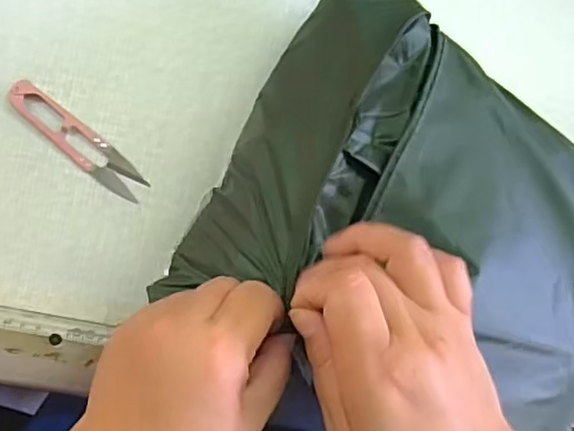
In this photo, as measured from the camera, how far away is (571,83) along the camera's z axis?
454 millimetres

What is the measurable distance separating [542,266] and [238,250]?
0.558ft

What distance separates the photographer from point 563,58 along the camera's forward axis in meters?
0.450

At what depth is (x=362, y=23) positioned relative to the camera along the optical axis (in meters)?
0.331

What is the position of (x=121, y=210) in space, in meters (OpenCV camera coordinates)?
(-0.108, -0.003, 0.387)

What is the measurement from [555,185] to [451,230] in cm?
7.6

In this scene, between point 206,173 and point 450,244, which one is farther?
point 206,173

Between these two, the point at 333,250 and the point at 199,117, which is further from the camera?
the point at 199,117

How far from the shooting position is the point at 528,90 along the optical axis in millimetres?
447

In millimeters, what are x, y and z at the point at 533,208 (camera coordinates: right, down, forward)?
(135, -4, 351)

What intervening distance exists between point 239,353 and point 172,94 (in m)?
0.200

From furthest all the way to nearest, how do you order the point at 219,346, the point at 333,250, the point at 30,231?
the point at 30,231 > the point at 333,250 > the point at 219,346

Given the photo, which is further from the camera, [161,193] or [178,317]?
[161,193]

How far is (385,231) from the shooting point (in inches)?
11.23

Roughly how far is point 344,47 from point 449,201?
10.0cm

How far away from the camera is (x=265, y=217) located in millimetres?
311

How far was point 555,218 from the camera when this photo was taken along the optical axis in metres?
0.356

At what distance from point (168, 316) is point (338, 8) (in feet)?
0.659

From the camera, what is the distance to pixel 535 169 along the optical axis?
0.357 meters

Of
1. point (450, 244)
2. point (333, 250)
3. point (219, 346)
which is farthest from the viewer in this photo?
point (450, 244)

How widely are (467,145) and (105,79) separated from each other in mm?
224

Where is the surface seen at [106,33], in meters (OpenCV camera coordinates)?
(-0.116, -0.117, 0.380)

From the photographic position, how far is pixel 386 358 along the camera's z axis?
247 millimetres
